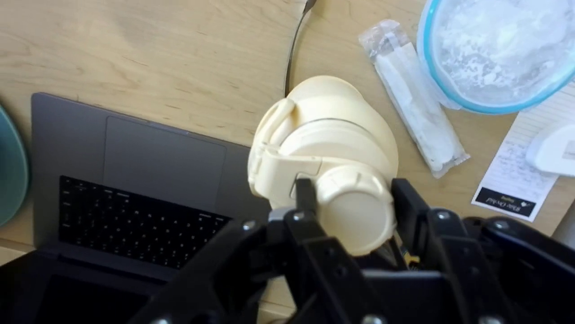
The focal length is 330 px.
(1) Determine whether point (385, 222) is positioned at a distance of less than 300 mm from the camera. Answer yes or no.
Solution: Yes
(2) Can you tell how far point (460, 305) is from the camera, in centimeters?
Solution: 7.5 cm
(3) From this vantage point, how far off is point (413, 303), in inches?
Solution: 3.4 in
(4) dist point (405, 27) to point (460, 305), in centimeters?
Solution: 37.8 cm
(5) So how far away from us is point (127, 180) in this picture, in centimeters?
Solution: 45.8 cm
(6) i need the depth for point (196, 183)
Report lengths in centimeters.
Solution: 45.5 cm
